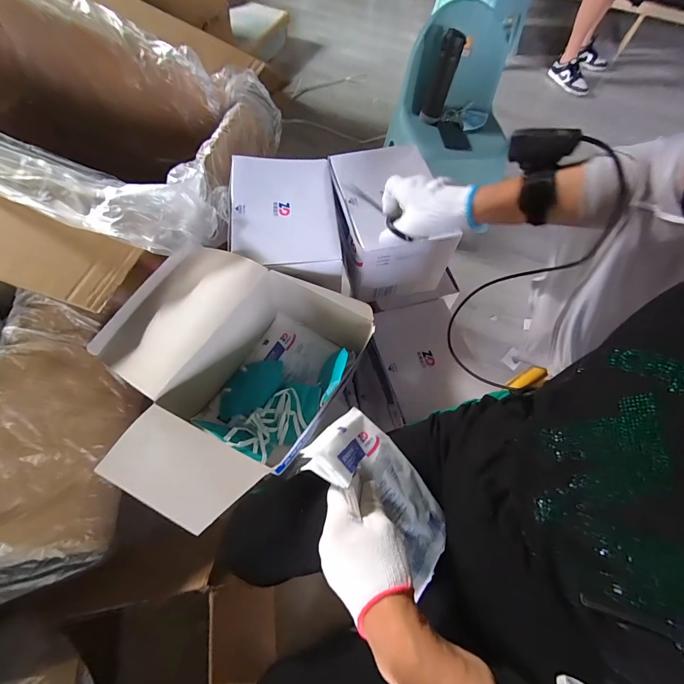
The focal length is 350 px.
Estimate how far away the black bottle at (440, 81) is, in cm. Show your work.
Opposite edges: (457, 30), (427, 123)
Physical size: about 31.2 cm
Apparent size = sqrt((457 - 427)^2 + (123 - 30)^2) = 98 px
Distance from the camera = focal length * physical size / apparent size = 350 * 31.2 / 98 = 111.4 cm
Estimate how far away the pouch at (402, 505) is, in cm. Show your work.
Opposite edges: (322, 432), (437, 564)
Physical size: about 19.8 cm
Apparent size = sqrt((437 - 322)^2 + (564 - 432)^2) = 175 px
Distance from the camera = focal length * physical size / apparent size = 350 * 19.8 / 175 = 39.6 cm
